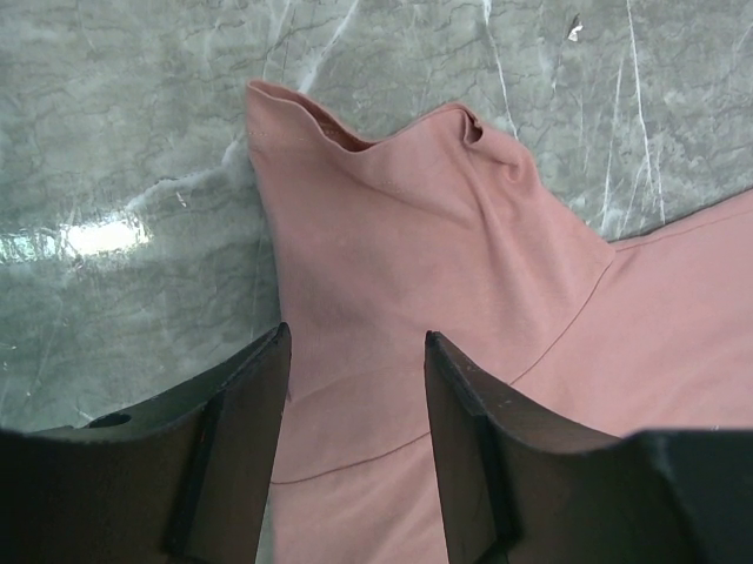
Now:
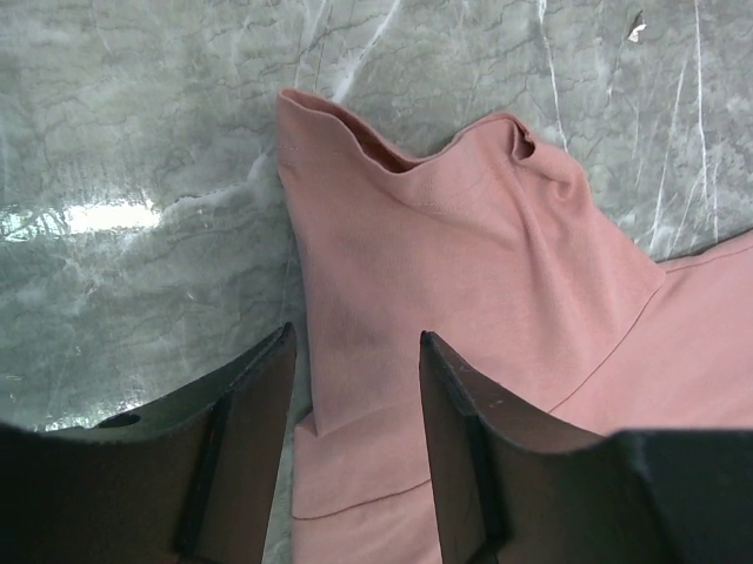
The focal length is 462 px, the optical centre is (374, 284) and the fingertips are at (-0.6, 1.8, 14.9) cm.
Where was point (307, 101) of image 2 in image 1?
[273, 91]
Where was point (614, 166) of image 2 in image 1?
[563, 153]
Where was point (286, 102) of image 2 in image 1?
[254, 92]
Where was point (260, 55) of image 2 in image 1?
[231, 53]
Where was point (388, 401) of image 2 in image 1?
[357, 368]
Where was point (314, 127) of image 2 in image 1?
[281, 115]
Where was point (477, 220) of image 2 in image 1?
[433, 198]
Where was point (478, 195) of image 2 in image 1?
[433, 176]
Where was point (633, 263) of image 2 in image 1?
[584, 242]
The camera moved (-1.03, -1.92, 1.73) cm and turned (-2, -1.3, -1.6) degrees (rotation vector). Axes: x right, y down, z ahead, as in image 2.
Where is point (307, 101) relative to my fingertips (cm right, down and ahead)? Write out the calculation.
Match in image 1: (273, 91)
Lens distortion: small
With the camera's turn undone = (273, 91) rotated by (2, 1.3, 1.6) degrees = (288, 70)
Parallax in y = 70 - 101 = -31 px
Pixels from centre = 70 - 284 = -214 px
Depth = (focal length * move down - pixels from centre * move ahead) / parallax = (462 * (-1.92) - (-214) * 1.73) / (-31) = (-887.04 - (-370.22)) / (-31) = -516.82 / (-31) = 16.7 cm
Right of the camera = (x - centre x) * depth / focal length = (307 - 374) * 16.7 / 462 = -2.4 cm
Down from the camera = (y - centre y) * depth / focal length = (101 - 284) * 16.7 / 462 = -6.6 cm
Offset = (right, down, depth) - fingertips = (-2.4, -6.6, 16.7) - (-0.6, 1.8, 14.9) = (-1.8, -8.4, 1.8) cm
Is that point where the fingertips would close? no
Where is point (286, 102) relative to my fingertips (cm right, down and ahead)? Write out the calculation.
Match in image 1: (254, 92)
Lens distortion: small
With the camera's turn undone = (254, 92) rotated by (2, 1.3, 1.6) degrees = (269, 71)
Parallax in y = 71 - 102 = -31 px
Pixels from centre = 71 - 284 = -213 px
Depth = (focal length * move down - pixels from centre * move ahead) / parallax = (462 * (-1.92) - (-213) * 1.73) / (-31) = (-887.04 - (-368.49)) / (-31) = -518.55 / (-31) = 16.7 cm
Right of the camera = (x - centre x) * depth / focal length = (286 - 374) * 16.7 / 462 = -3.2 cm
Down from the camera = (y - centre y) * depth / focal length = (102 - 284) * 16.7 / 462 = -6.6 cm
Offset = (right, down, depth) - fingertips = (-3.2, -6.6, 16.7) - (-0.6, 1.8, 14.9) = (-2.6, -8.4, 1.8) cm
Is that point where the fingertips would close? no
